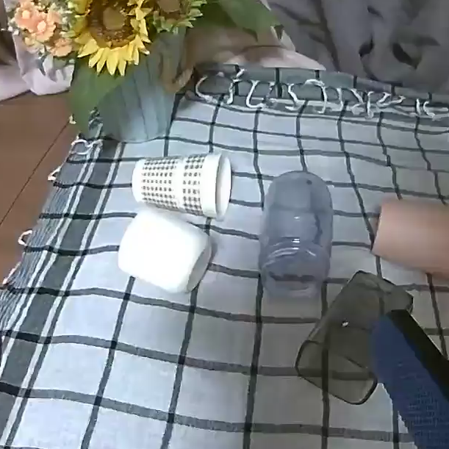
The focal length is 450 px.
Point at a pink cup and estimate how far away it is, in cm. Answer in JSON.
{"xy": [428, 238], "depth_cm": 38.2}
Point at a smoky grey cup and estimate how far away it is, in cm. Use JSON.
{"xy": [346, 341], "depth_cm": 35.6}
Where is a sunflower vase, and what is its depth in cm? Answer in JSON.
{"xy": [137, 106], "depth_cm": 56.3}
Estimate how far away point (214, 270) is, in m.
0.429
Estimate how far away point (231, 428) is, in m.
0.303
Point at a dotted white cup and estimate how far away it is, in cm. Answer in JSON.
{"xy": [182, 184], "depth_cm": 45.4}
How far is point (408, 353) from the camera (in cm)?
8.8
